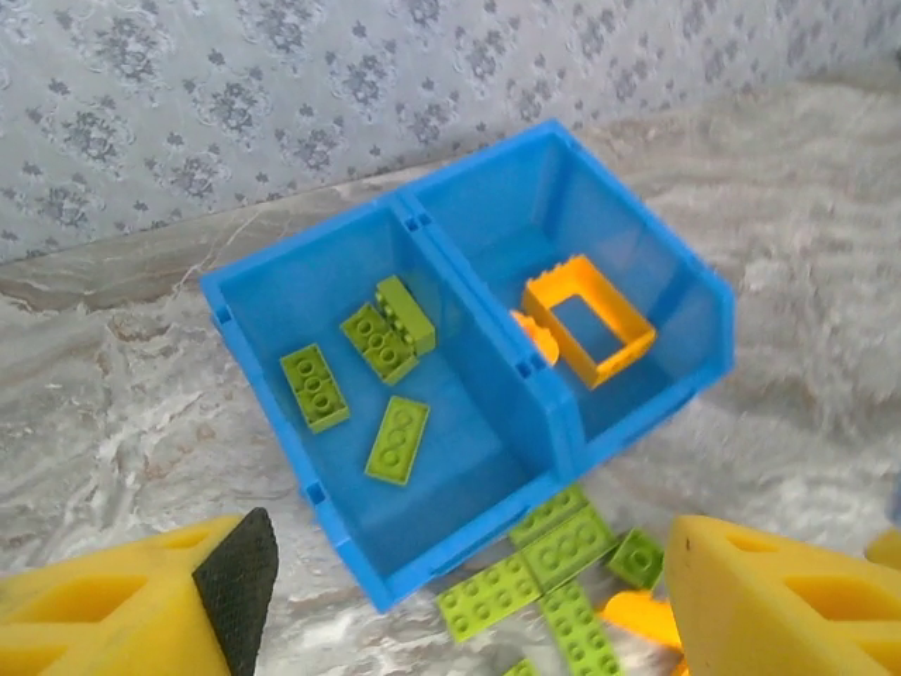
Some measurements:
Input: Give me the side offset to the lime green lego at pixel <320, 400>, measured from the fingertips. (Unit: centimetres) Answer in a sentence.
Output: The arm's lateral step to align the jaws with the lime green lego at pixel <320, 400> is 11.1 centimetres left.
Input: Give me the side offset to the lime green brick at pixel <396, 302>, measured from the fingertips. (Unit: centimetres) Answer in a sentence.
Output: The arm's lateral step to align the jaws with the lime green brick at pixel <396, 302> is 5.6 centimetres left.
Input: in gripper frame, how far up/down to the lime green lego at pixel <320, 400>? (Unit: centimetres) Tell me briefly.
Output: Shift 15.6 centimetres down.
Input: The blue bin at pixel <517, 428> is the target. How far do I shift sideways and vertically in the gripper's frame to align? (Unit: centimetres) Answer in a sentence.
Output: It's 3.8 centimetres right and 15.3 centimetres down in the gripper's frame.
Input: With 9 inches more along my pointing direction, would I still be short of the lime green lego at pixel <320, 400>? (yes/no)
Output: yes
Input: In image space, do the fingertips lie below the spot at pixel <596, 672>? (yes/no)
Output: No.
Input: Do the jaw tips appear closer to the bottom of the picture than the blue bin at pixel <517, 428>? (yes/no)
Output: Yes.
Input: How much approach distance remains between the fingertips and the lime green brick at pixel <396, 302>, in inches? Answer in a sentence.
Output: Looking down the gripper's axis, the fingertips are behind the lime green brick at pixel <396, 302> by 14.0 inches.
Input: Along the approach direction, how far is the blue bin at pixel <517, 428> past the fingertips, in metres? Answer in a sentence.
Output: The forward distance from the fingertips along the approach axis to the blue bin at pixel <517, 428> is 0.256 metres.
